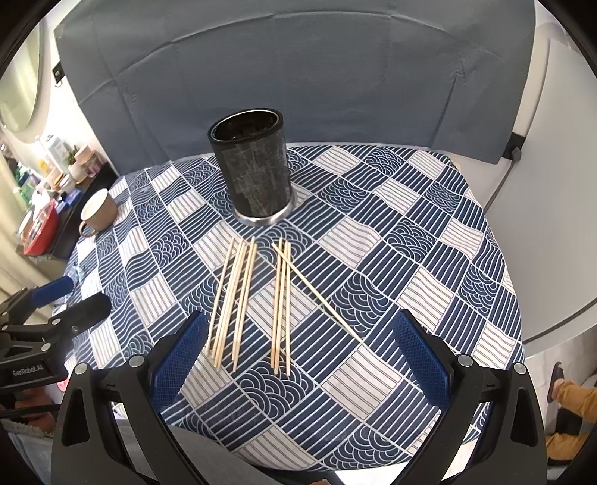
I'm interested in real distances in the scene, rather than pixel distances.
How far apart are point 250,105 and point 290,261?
351mm

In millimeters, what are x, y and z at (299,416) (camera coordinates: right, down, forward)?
(2, 201, 222)

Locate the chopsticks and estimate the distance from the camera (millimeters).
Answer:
[243, 304], 304 millimeters

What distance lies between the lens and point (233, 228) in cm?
38.7

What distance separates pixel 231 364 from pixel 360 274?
0.704 ft

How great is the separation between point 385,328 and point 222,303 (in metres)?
0.23

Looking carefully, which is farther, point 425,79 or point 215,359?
point 425,79

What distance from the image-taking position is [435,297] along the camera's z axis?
0.29 meters

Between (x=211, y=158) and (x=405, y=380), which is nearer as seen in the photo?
(x=405, y=380)

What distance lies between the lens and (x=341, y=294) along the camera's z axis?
0.31 metres

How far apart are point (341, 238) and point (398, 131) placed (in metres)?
0.32

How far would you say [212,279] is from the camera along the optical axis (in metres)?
0.33

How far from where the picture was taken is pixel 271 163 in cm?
29.8

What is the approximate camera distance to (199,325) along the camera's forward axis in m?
0.10

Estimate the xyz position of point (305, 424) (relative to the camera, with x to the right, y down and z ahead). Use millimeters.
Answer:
(9, 210, 215)

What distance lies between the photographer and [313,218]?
0.38m

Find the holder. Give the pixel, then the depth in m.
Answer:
[254,172], 0.294 m

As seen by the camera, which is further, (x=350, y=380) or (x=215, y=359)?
(x=215, y=359)

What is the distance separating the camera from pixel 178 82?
1.151 feet
